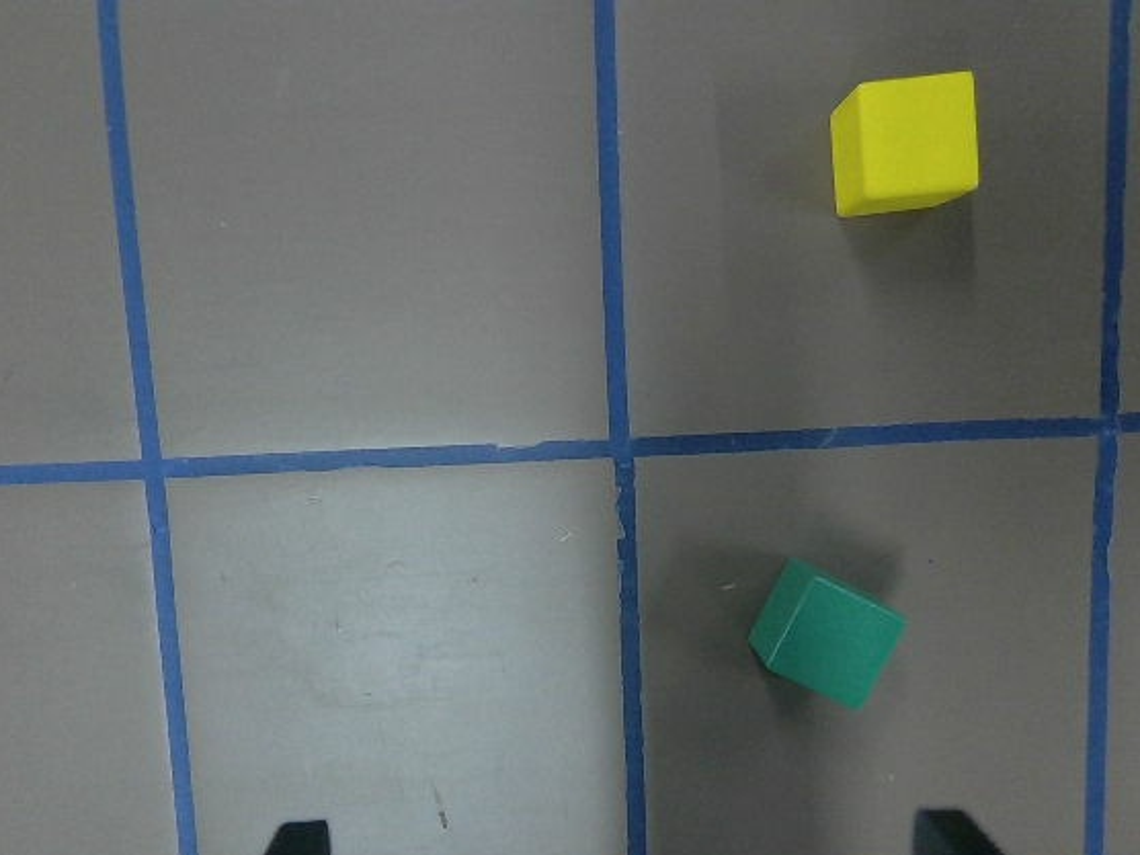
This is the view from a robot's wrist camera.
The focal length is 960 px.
Q1. If the photo is cropped starting at the lower edge, would the green cube located at [827, 634] be removed before the yellow cube located at [905, 142]?
A1. yes

Q2. If something struck the green cube located at [827, 634] on its left as seen in the photo, would the green cube located at [827, 634] move toward the middle or the edge of the frame?
A2. the edge

Q3. If the camera pans steadily, which direction, right or left, keeps the yellow cube located at [905, 142] in view the longest?
A3. right

